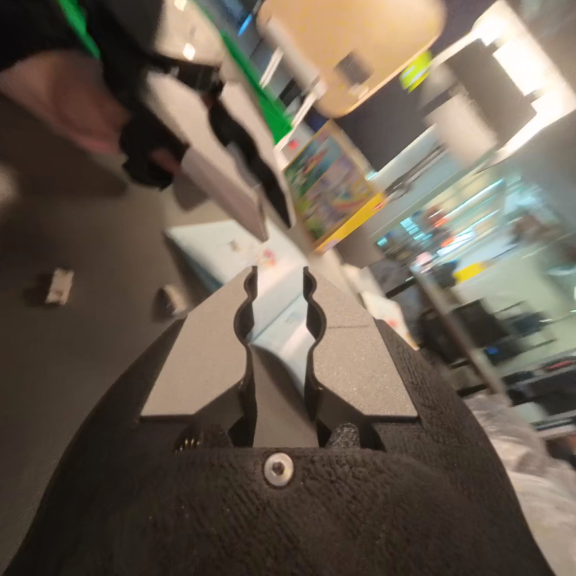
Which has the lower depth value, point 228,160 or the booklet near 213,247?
Point 228,160.

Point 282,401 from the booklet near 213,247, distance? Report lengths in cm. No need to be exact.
16 centimetres.

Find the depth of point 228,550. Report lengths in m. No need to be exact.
0.04 metres.

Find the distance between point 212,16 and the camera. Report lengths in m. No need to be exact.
2.16 metres.

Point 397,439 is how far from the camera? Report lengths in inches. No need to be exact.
2 inches.

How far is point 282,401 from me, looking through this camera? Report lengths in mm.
216 millimetres.

